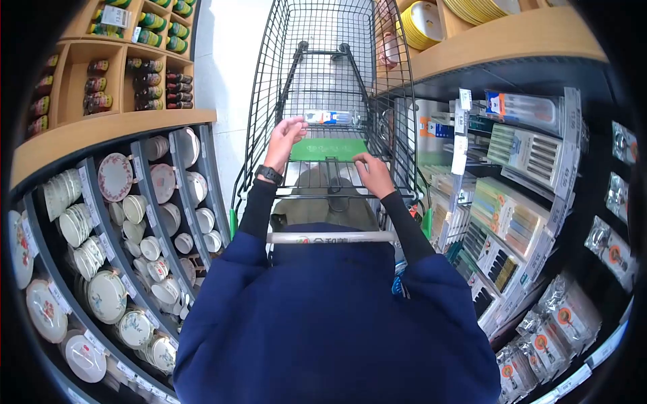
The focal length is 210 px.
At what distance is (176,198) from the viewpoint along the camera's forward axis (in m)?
0.980

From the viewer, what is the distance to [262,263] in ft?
1.300

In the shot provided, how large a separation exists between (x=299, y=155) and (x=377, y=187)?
0.316m

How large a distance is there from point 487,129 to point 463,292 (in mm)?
533

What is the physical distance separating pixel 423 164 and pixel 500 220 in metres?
0.592

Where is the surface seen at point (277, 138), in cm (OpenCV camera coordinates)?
(-11.0, -15.4, 42.0)

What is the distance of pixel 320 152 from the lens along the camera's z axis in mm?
679

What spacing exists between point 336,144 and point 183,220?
994mm

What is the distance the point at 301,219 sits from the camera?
0.652 metres

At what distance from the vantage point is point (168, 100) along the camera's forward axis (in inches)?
33.37

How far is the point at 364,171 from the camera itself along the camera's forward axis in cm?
48.3

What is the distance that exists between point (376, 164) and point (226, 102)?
1187 millimetres

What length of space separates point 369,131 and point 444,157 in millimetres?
429

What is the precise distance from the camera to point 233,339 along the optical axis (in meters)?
0.191

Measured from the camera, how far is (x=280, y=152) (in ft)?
1.334

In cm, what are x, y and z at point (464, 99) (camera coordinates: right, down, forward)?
(36.6, -29.9, 41.3)

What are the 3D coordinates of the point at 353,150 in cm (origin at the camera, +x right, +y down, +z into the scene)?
(8.6, -20.8, 70.3)

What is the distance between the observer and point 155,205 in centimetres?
72.0
